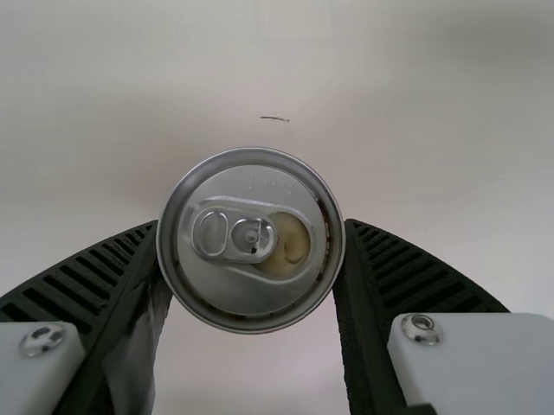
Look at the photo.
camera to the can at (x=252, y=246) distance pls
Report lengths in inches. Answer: 4.1
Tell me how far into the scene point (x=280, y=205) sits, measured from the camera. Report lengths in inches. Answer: 4.3
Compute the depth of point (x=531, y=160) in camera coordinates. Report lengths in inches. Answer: 11.2
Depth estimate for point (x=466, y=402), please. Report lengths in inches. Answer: 2.2
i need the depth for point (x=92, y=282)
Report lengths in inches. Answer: 3.5
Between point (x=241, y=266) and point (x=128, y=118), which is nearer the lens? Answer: point (x=241, y=266)
